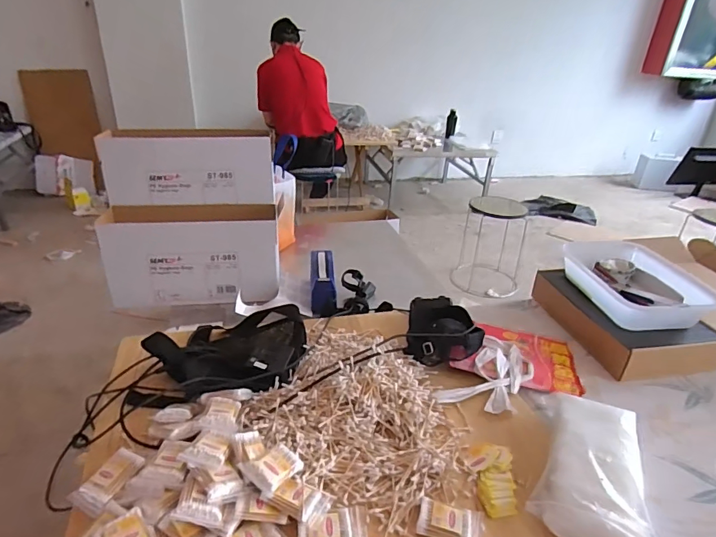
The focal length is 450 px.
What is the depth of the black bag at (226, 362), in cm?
92.8
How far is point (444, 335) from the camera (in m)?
0.975
